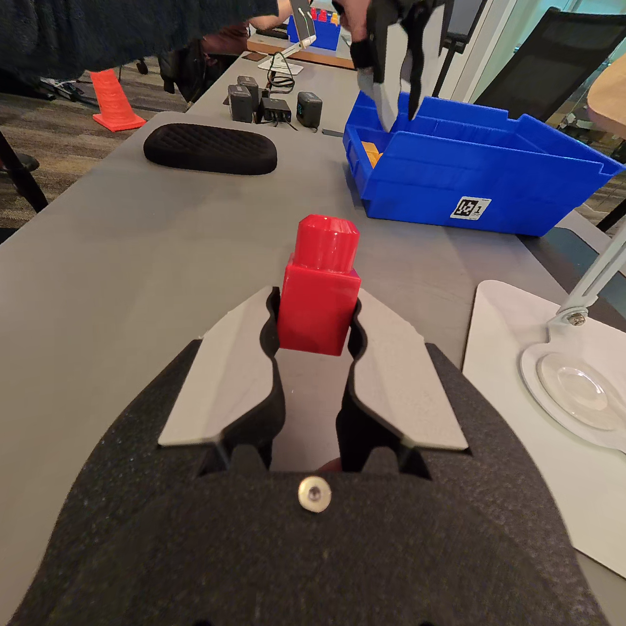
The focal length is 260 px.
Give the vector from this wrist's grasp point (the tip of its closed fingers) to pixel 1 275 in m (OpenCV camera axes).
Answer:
(-0.249, -0.019, 0.066)

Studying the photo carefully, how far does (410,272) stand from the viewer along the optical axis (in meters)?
0.289

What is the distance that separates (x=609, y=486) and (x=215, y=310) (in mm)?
298

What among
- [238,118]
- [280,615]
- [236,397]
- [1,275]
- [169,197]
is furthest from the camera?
[238,118]

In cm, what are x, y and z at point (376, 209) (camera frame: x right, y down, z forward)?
(8.2, -13.3, 33.8)

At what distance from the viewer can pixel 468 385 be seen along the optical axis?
7.6 cm

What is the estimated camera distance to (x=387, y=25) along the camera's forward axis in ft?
0.792

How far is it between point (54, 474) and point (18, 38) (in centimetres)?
36.7

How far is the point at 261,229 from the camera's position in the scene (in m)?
0.302

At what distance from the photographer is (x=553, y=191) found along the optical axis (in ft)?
1.050

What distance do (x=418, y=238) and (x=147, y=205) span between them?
1.068 feet

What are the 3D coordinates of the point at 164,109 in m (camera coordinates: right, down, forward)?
(-1.442, -1.973, 2.545)

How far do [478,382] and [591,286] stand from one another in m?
0.132

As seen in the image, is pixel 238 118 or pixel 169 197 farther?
pixel 238 118

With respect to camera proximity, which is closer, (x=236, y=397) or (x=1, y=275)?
(x=236, y=397)

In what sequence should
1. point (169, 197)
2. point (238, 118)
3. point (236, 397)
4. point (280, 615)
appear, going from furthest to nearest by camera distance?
point (238, 118) → point (169, 197) → point (236, 397) → point (280, 615)

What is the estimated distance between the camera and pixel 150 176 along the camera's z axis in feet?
1.114

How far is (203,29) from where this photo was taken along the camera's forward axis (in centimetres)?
28.4

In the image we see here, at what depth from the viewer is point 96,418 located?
0.155 metres

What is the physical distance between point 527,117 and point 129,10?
1.794 ft

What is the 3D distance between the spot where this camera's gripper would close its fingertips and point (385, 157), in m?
0.224

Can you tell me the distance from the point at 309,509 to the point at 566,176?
43.6 cm

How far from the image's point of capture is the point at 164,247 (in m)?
0.258

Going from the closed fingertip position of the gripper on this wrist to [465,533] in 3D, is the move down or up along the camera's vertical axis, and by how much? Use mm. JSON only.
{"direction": "down", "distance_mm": 48}

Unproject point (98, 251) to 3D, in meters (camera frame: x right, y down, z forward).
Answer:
(-0.197, -0.056, 0.241)

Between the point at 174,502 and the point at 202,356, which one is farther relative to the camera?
the point at 202,356

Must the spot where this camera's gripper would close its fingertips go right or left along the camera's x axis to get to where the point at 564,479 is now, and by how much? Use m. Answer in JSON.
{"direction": "right", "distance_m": 0.160}
